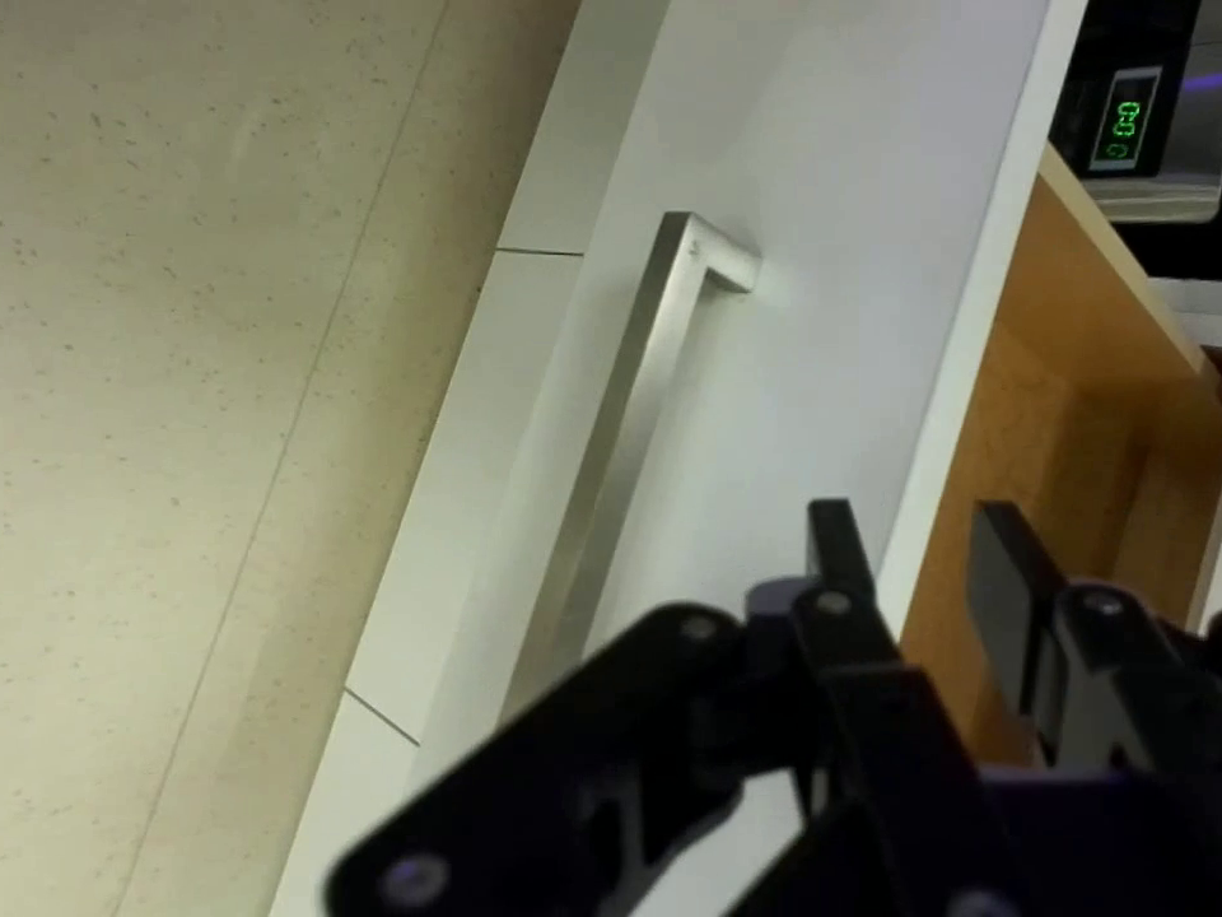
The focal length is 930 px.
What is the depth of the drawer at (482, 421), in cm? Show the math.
True size ≈ 47.3 cm
Opposite edges: (381, 712), (540, 255)
Apparent size = √((540 − 381)² + (712 − 255)²) = 484 px
Depth = focal length × true size / apparent size = 930 × 47.3 / 484 = 90.9 cm
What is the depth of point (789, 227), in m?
0.28
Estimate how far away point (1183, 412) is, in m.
0.55
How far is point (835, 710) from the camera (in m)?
0.10
